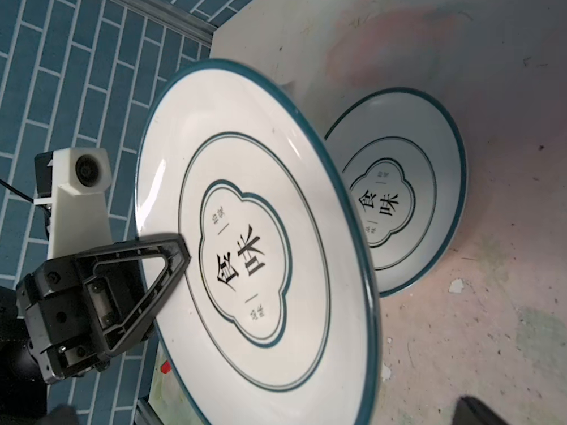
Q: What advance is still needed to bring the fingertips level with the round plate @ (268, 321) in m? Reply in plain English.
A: 0.069 m ahead.
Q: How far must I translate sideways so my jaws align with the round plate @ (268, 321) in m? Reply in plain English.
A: Just about 0.005 m right.
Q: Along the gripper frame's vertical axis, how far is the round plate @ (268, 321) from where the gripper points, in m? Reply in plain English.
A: The gripper should go 0.035 m down.
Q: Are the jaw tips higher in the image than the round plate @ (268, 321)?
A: No.
